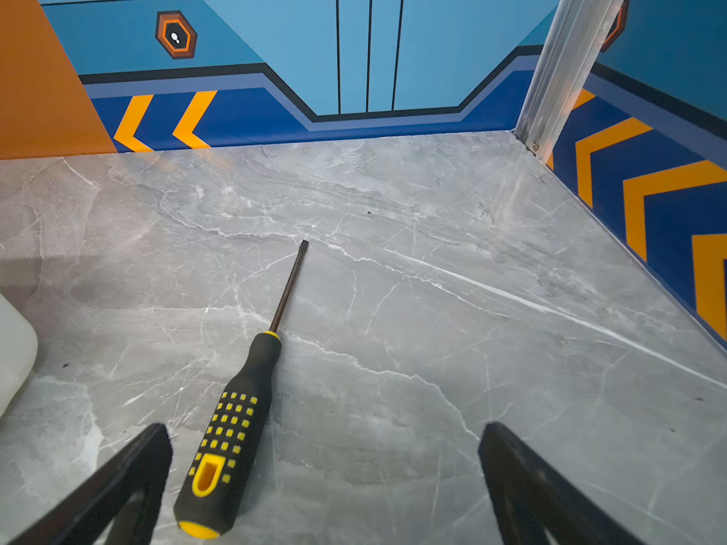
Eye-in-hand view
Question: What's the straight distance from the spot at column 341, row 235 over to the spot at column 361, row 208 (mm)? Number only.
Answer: 43

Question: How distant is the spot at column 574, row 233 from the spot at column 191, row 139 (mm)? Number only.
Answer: 461

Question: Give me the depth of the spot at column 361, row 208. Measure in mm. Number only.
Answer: 302

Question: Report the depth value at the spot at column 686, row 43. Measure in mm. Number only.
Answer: 286

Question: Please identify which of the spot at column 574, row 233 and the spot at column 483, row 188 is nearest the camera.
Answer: spot at column 574, row 233

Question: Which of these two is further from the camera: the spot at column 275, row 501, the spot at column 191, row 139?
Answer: spot at column 191, row 139

